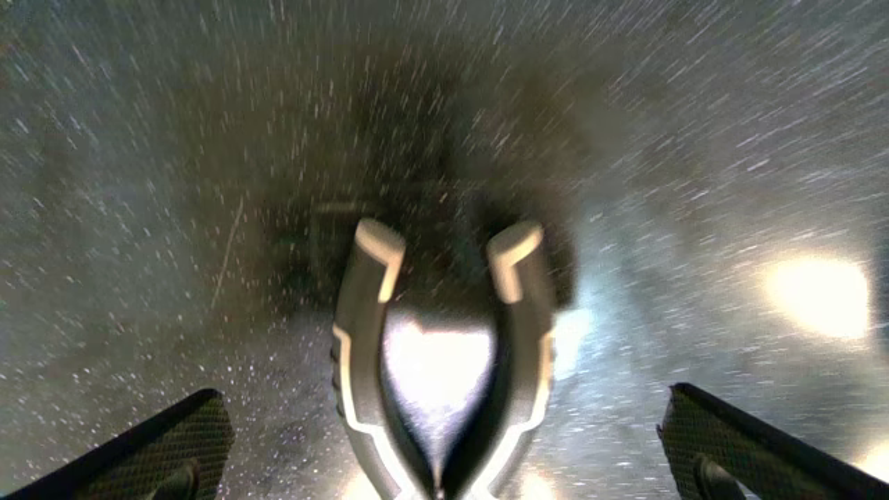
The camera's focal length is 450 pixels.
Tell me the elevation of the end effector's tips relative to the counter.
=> 0.036 metres
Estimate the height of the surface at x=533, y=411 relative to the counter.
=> 0.016 metres
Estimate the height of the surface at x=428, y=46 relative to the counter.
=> 0.000 metres
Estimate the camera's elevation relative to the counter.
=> 0.119 metres
